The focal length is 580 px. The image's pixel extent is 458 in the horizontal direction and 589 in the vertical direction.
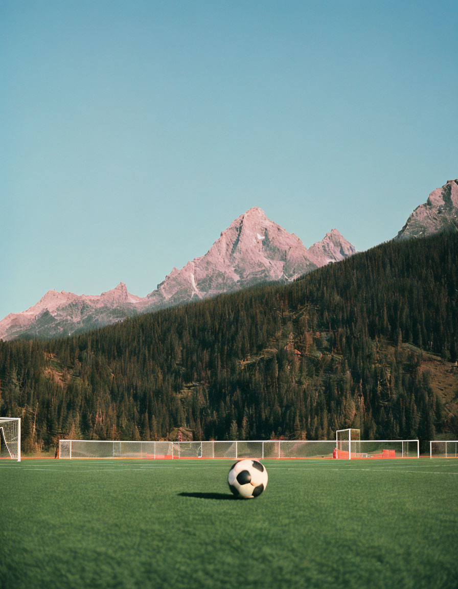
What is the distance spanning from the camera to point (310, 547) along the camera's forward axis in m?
6.50

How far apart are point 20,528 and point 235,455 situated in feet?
116

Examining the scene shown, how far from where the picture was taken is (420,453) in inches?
2496

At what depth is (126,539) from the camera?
7.02 metres

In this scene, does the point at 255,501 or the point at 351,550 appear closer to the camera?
the point at 351,550

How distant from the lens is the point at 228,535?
7.20 metres

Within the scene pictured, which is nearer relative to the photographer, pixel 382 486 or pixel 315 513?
pixel 315 513

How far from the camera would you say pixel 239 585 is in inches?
195

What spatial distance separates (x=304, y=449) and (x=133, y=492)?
3541cm

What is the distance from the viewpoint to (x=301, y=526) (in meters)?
7.88

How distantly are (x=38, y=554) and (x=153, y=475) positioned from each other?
1356 centimetres

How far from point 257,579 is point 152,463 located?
28.9m

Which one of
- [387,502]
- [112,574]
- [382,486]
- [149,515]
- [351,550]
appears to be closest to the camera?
[112,574]

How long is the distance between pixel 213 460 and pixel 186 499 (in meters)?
27.7

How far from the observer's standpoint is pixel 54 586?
5.00m

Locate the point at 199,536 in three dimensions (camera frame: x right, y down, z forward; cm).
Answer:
(-36, 297, 716)

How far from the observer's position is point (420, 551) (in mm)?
6293

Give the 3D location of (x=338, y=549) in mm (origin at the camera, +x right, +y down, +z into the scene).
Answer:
(1197, 2795, 6406)

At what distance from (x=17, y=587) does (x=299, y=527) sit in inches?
156

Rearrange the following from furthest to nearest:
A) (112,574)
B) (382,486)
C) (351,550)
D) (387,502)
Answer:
1. (382,486)
2. (387,502)
3. (351,550)
4. (112,574)

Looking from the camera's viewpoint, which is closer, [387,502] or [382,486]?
[387,502]

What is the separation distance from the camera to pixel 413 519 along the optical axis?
8562 mm

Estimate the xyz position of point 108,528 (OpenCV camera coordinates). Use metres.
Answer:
(-1.60, 3.11, 7.77)
